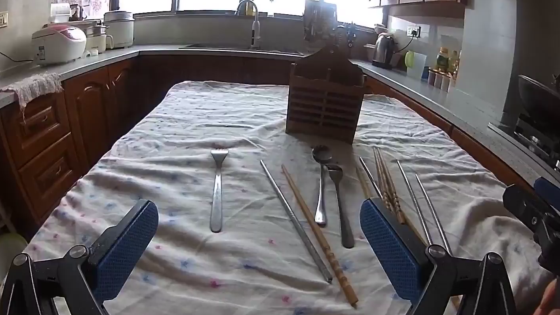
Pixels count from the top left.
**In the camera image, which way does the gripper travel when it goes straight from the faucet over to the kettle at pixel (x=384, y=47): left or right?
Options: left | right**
right

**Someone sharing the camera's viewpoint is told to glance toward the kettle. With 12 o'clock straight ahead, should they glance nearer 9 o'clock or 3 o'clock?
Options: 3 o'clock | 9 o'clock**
3 o'clock

